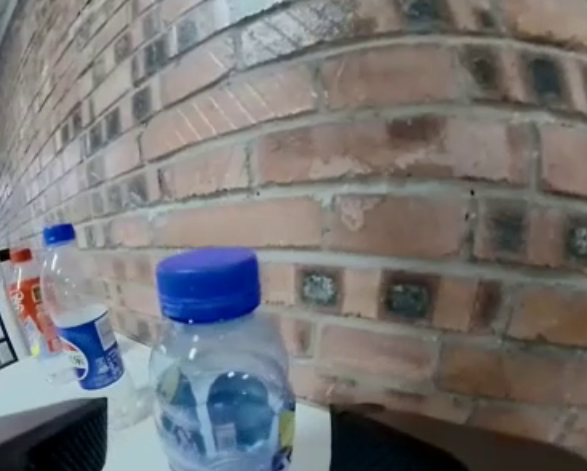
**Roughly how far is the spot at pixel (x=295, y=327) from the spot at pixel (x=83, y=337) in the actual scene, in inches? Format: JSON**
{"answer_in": 8.6}

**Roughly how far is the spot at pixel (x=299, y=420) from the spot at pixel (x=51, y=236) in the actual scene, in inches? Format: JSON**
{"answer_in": 12.9}

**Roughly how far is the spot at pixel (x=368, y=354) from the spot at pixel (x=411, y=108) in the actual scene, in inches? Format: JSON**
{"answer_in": 8.6}

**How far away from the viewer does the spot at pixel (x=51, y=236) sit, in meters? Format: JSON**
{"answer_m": 0.146}

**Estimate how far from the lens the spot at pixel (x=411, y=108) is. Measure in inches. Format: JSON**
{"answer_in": 7.6}

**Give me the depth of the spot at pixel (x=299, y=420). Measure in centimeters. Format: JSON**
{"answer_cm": 23.2}

